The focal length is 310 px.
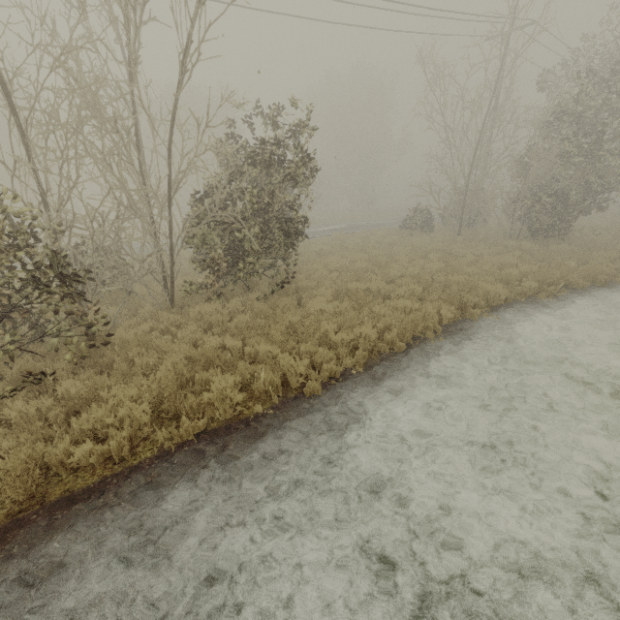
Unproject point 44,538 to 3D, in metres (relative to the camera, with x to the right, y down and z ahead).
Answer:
(-2.90, 2.48, 3.38)

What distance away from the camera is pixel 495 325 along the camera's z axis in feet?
26.5

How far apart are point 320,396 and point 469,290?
19.5 ft

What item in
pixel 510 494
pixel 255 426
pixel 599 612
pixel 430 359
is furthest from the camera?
pixel 430 359

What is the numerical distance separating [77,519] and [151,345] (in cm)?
394

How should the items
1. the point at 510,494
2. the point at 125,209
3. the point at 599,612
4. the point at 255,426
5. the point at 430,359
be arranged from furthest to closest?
the point at 125,209, the point at 430,359, the point at 255,426, the point at 510,494, the point at 599,612

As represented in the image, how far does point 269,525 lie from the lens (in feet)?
11.6

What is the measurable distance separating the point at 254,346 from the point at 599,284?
11.7 meters

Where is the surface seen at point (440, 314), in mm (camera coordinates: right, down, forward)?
(3546, 119, 8438)

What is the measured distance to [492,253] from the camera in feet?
47.3

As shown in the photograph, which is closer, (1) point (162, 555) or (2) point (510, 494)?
(1) point (162, 555)

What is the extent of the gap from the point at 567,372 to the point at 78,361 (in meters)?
10.1

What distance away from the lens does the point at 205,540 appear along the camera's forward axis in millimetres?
3377

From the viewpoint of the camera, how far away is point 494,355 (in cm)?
679

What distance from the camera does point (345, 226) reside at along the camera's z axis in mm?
27609

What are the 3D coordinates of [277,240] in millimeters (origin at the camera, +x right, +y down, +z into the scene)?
(-1006, -2147, 9609)

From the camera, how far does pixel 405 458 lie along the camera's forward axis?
4340 millimetres

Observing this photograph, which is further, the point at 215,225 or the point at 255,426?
the point at 215,225

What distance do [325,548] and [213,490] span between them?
1527 mm

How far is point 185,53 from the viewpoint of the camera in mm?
5988

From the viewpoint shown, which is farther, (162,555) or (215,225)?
(215,225)

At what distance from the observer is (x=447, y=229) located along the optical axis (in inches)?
869
